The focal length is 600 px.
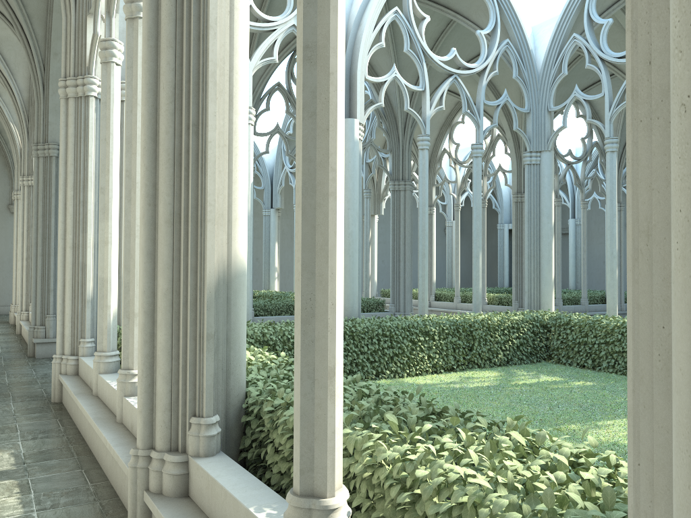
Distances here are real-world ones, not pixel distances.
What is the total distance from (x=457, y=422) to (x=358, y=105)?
298 inches

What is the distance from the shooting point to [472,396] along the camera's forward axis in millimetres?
7600

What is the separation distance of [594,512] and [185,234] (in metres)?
2.58

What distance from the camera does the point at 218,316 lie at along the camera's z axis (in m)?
3.56

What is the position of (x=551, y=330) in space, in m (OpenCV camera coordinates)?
(3.64, 1.26, 10.55)

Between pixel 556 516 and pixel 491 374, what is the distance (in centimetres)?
771

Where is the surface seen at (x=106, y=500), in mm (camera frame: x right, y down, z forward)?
(-1708, 1727, 4272)

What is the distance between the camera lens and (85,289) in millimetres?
7400

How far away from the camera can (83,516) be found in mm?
3990

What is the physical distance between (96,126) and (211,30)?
185 inches

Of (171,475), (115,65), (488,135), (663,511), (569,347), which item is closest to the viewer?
(663,511)

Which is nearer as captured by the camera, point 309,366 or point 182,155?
point 309,366

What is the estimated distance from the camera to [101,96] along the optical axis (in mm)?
6252

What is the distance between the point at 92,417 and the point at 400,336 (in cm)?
482

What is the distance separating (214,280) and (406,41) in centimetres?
808

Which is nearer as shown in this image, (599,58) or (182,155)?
(182,155)

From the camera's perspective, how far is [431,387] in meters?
8.13

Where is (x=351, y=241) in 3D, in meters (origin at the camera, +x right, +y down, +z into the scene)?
(0.09, -0.28, 9.39)

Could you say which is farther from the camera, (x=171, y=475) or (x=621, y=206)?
(x=621, y=206)

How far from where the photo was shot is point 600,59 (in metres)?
10.8

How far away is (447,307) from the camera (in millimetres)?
21237

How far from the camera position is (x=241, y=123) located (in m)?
3.80

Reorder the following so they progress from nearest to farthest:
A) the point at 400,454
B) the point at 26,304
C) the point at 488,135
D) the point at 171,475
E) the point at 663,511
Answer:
the point at 663,511 < the point at 400,454 < the point at 171,475 < the point at 26,304 < the point at 488,135
